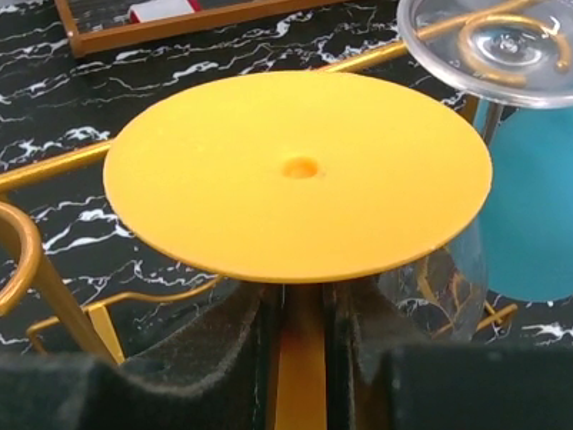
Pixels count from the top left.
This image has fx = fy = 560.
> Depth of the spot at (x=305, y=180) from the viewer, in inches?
4.3 inches, roughly.
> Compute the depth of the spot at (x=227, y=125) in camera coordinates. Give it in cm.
12.3 centimetres or so.
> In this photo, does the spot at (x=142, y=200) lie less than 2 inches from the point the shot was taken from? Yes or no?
no
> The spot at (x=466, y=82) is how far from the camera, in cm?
Its depth is about 14.4 centimetres.
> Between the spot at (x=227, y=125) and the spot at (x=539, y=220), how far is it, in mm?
It's about 186 millimetres.
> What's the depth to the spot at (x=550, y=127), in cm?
About 23.7 centimetres from the camera.
